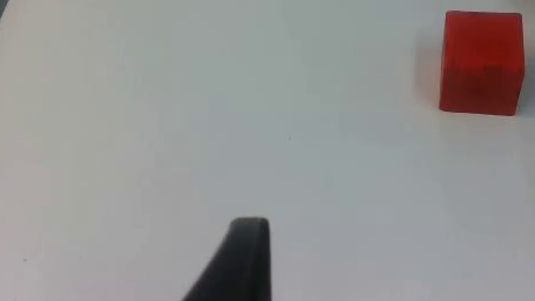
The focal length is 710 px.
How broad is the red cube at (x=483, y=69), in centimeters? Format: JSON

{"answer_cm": 4.8}

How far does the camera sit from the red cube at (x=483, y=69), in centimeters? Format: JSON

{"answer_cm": 44.1}

